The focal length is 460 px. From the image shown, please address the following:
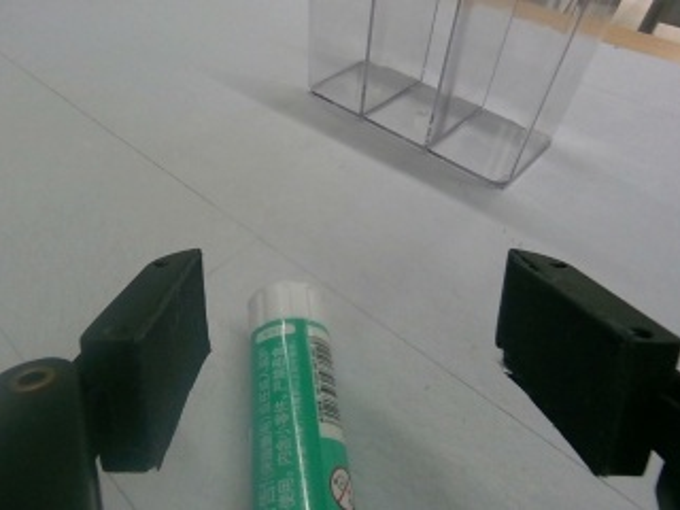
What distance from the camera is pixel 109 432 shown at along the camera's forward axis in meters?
0.067

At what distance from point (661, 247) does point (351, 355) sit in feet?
0.474

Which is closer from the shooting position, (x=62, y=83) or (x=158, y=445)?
(x=158, y=445)

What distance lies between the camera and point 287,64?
29.2cm

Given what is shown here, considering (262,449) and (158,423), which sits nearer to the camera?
(158,423)

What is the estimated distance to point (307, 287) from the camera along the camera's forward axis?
14.7 cm

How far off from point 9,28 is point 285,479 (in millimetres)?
367

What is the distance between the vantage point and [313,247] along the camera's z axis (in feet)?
0.622

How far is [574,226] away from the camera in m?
0.208

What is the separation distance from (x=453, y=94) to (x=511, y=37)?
0.034 metres

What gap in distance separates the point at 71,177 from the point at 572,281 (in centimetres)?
21.2

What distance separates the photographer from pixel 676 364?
7.0cm

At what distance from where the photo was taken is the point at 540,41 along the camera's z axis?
172 millimetres

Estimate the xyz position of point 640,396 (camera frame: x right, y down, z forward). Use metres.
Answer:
(0.045, 0.021, 0.071)

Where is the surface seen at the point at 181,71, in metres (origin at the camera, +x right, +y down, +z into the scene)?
(-0.098, -0.114, 0.280)

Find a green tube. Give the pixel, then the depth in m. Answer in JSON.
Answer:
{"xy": [298, 415], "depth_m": 0.117}

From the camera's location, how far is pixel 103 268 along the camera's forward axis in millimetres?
174

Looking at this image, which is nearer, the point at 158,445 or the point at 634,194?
the point at 158,445
